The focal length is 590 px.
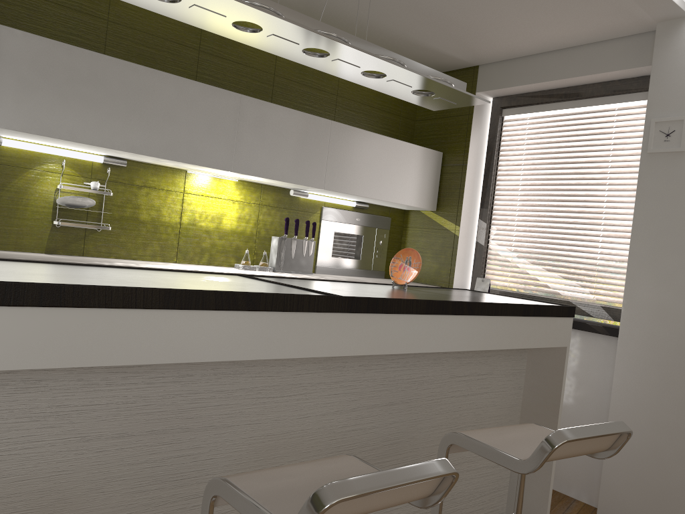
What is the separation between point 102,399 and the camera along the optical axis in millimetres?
1649

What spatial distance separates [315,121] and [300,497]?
267 cm

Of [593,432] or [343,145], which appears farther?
[343,145]

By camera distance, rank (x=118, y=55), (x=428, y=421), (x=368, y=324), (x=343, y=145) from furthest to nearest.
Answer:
(x=343, y=145) > (x=118, y=55) > (x=428, y=421) > (x=368, y=324)

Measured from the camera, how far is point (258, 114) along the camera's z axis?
3344 millimetres

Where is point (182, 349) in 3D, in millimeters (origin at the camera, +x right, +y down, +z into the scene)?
(-423, 245, 1567)

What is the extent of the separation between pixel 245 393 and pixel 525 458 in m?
0.89

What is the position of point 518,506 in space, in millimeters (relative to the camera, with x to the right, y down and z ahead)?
(568, 805, 1918)

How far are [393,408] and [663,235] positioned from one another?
68.8 inches

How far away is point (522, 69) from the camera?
154 inches

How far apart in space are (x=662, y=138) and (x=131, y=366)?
2812mm

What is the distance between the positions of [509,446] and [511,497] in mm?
474

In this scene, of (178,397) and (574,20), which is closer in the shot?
(178,397)

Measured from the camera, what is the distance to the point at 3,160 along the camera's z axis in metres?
2.85

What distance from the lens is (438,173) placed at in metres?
4.35

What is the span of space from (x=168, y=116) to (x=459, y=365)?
1885 mm

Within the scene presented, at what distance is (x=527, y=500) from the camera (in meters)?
2.94

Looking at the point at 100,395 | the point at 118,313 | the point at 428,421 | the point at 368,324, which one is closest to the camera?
the point at 118,313

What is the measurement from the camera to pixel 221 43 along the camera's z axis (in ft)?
11.6

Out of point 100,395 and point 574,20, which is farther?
point 574,20

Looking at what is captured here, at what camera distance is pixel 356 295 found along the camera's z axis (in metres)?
2.06

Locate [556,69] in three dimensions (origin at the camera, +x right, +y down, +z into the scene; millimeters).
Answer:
(1345, -1177, 3722)

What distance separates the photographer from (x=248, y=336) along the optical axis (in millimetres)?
1694
